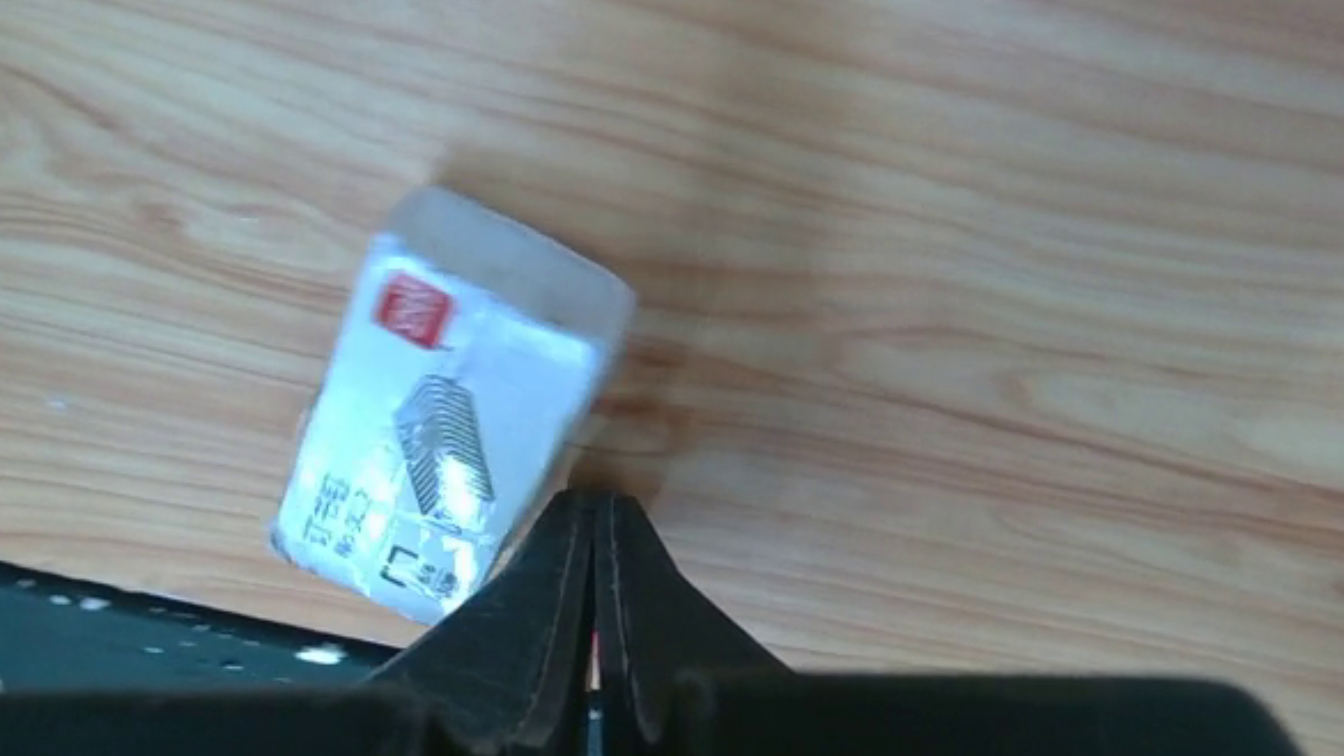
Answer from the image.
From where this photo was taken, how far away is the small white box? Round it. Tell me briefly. Approximately 0.12 meters.
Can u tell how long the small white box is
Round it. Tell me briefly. My estimate is 0.05 meters.
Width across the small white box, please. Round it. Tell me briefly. My estimate is 0.03 meters.
